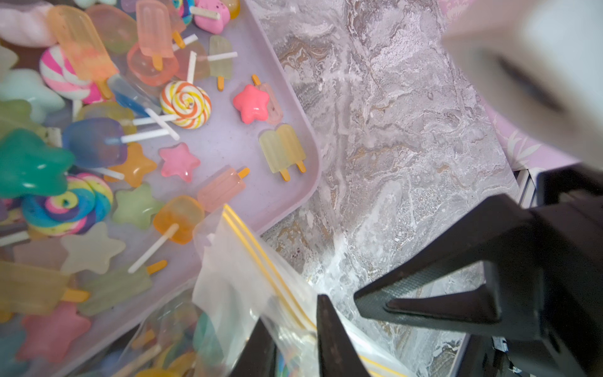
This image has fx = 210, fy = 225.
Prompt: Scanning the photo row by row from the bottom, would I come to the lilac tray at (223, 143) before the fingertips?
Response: No.

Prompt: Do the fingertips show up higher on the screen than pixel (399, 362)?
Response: Yes.

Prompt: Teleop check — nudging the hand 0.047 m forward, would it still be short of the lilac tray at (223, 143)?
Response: Yes.

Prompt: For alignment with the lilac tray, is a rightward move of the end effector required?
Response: No.

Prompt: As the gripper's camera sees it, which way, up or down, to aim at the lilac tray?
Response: Up.

